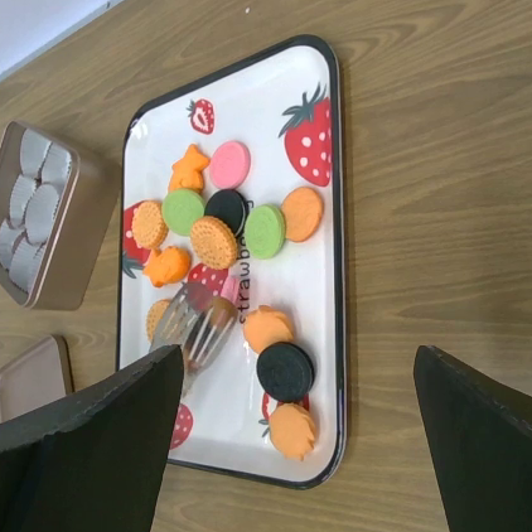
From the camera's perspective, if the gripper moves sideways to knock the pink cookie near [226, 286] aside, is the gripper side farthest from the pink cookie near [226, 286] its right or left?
right
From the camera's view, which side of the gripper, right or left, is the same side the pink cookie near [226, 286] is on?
left
